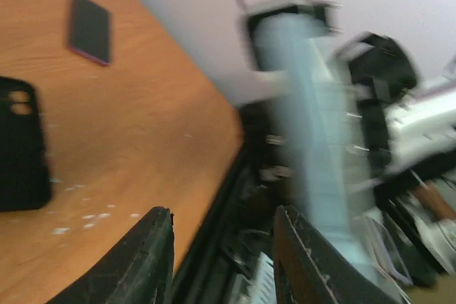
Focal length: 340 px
[INFO] L/R of the black phone case at (5, 176) w.r.t. gripper: Left.
[INFO] gripper approach distance the black phone case at (5, 176): 17.8cm.
